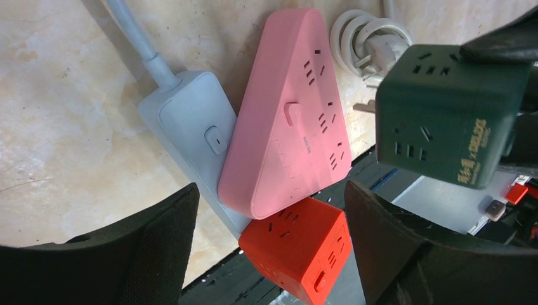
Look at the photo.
In standard image coordinates, where y grows downward, which of the dark green cube adapter or the red cube socket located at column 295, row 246 has the smaller y value?

the dark green cube adapter

To give the dark green cube adapter more sideways clearance from the red cube socket, which way should the dark green cube adapter be slid in the image, left or right?

right

If the camera were rotated 180 degrees about its viewing axis, would the dark green cube adapter appear to the right of the gripper?

no

In a depth map coloured red for near and blue for far, would the red cube socket be bluer than the dark green cube adapter?

yes

In a depth visualization where nearer surfaces are drawn brighter, which would appear brighter, the red cube socket or the dark green cube adapter?

the dark green cube adapter

